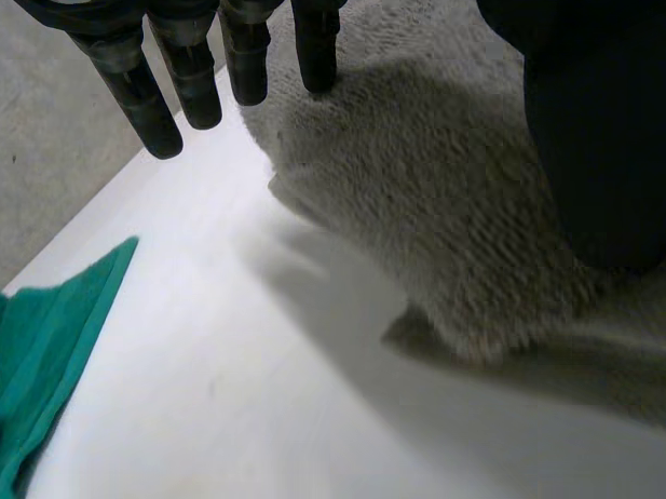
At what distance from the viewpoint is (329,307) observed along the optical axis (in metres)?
0.190

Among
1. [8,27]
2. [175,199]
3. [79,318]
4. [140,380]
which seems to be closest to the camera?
[140,380]

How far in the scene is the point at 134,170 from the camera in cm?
56.1

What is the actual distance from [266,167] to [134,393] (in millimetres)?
173

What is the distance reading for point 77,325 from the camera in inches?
12.47

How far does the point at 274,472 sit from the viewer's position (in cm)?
15.4

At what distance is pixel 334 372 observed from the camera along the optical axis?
166 mm

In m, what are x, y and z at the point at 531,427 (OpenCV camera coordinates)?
(0.058, 0.052, 0.123)

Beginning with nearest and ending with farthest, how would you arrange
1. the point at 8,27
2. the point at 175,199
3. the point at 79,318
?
the point at 79,318 < the point at 175,199 < the point at 8,27

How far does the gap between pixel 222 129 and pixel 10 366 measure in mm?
280

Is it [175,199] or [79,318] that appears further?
[175,199]

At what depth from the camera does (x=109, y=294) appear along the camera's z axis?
0.324m

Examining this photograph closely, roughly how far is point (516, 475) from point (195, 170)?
0.363 metres

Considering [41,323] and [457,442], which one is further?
[41,323]

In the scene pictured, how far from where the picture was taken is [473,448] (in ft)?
0.410

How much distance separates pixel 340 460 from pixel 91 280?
30.2 cm

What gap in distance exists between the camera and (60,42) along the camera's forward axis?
1.749 feet

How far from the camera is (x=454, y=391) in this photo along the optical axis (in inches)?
5.49

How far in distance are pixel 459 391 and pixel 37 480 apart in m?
0.237

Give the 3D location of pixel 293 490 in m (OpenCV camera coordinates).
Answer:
(-0.014, 0.084, 0.145)

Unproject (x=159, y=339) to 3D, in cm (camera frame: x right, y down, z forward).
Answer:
(-10.3, 5.4, 25.0)

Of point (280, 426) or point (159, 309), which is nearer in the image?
point (280, 426)

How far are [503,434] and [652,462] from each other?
36mm
